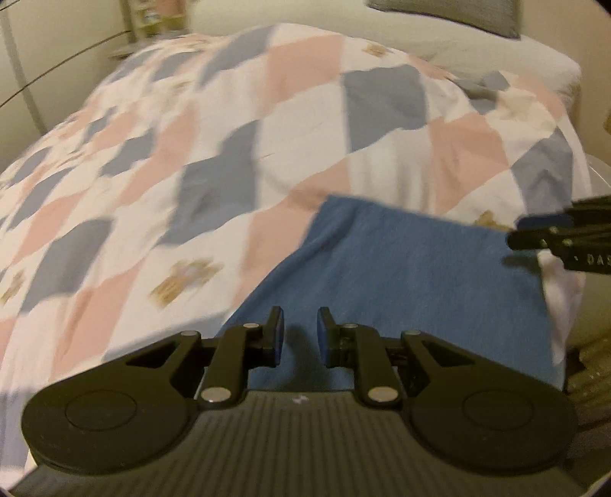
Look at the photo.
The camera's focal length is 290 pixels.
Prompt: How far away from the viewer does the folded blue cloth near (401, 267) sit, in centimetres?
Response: Roughly 21.5 centimetres

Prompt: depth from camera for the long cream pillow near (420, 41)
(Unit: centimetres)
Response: Roughly 52.2 centimetres

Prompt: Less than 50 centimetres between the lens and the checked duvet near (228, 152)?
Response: Yes

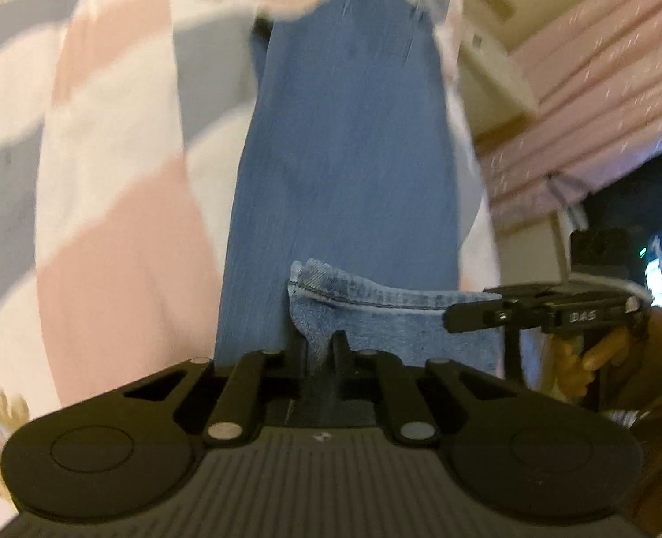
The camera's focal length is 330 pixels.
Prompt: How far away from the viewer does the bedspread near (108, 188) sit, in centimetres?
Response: Roughly 17.2 centimetres

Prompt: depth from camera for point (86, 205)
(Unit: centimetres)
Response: Roughly 16.3 centimetres

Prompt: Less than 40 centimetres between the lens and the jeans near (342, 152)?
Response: Yes

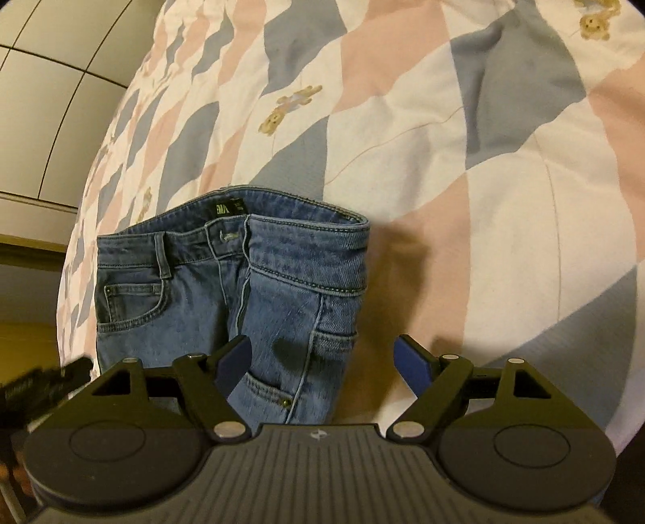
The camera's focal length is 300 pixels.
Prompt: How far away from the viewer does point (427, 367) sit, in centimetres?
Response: Roughly 9.9 centimetres

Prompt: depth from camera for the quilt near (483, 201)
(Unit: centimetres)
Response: Roughly 17.6 centimetres

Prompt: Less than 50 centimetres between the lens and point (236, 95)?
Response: Yes

